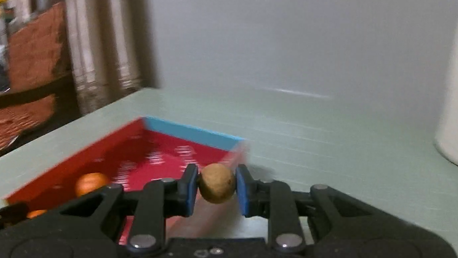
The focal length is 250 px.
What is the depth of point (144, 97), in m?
0.630
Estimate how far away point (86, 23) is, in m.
0.634
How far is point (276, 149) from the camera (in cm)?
36.6
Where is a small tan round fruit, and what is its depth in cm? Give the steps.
Location: (216, 178)
Endpoints: (217, 163), (217, 203)
Size in the image = 203 - 163 = 40 px
Physical size ≈ 2.0 cm
Distance from the camera = focal length * physical size / size in the image = 250 * 2.0 / 40 = 12.5 cm
